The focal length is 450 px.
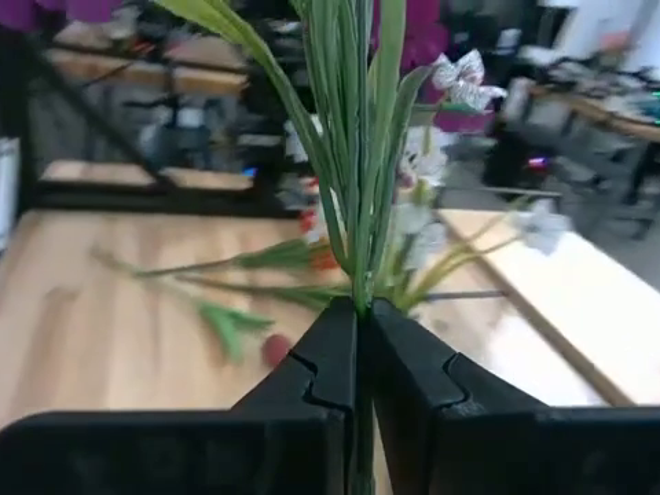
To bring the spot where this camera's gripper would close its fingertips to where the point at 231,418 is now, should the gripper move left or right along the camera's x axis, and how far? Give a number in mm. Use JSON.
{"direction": "left", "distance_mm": 17}

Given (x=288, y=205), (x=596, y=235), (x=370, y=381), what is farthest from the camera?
(x=596, y=235)

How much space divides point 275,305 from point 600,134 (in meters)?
3.265

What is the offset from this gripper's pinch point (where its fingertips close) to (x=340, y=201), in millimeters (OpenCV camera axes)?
(-7, -29, 5)

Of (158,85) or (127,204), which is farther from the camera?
(158,85)

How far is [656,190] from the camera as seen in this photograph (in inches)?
125.47

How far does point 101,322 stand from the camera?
49.1cm

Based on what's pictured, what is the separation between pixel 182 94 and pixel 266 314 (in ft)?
3.937

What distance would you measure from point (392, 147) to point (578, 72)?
392.3cm

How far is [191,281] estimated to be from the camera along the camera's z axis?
1.914 ft

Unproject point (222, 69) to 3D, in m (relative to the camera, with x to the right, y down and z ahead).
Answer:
(-0.380, -0.625, 1.561)

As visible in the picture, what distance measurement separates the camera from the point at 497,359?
577 mm

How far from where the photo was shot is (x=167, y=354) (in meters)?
0.473

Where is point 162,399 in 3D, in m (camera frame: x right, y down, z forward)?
(-0.159, 0.145, 0.426)

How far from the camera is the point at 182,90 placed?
1.496m

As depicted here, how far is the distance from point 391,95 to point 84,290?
52.4cm

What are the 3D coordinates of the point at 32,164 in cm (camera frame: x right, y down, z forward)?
(-41.1, -11.5, 61.0)

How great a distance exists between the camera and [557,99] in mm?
3272

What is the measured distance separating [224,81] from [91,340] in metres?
1.258

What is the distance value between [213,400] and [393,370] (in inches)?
15.78

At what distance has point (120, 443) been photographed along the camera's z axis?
0.033 meters

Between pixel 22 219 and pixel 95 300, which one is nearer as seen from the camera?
pixel 95 300

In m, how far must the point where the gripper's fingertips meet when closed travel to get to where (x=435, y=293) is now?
0.587

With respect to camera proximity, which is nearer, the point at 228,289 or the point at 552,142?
the point at 228,289

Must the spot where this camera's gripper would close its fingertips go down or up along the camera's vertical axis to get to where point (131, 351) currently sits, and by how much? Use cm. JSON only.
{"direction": "down", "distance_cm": 9.1}

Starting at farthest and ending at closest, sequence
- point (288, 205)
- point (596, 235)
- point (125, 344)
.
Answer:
point (596, 235) → point (288, 205) → point (125, 344)

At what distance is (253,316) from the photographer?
54.1cm
